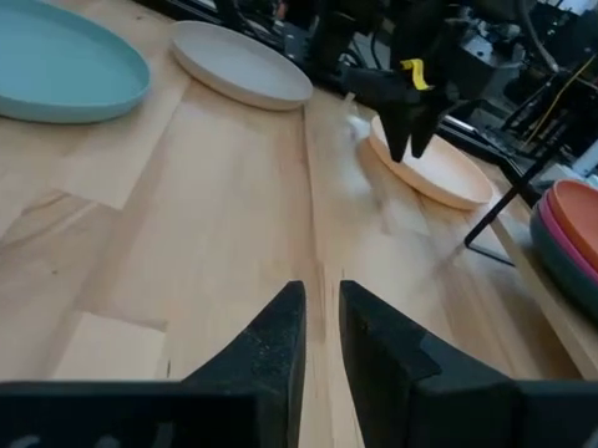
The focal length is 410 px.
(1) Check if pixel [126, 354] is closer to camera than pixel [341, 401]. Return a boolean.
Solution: True
